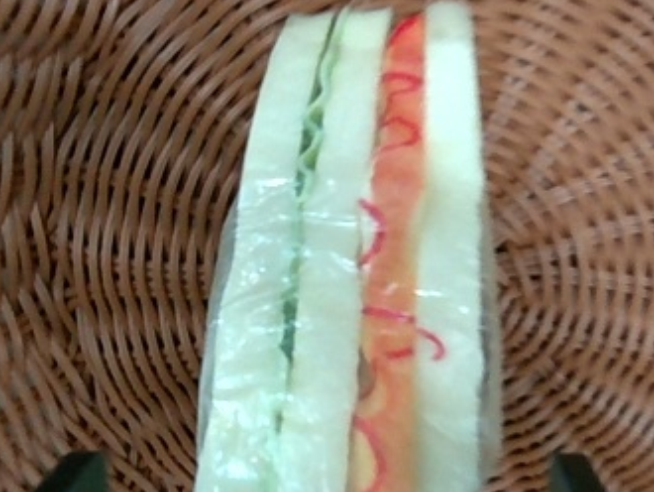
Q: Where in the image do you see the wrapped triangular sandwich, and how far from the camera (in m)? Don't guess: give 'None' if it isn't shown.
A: column 349, row 391, 0.136 m
